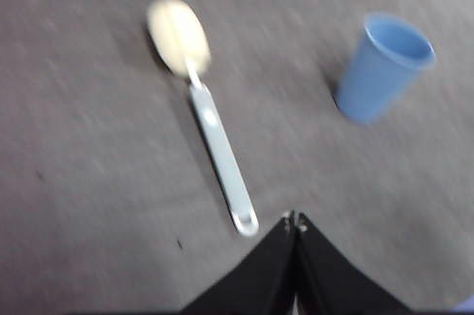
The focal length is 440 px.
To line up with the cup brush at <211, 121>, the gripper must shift left.
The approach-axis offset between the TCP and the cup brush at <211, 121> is 0.281m.
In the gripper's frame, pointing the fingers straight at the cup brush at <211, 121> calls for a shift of 0.079m to the left and 0.057m down.
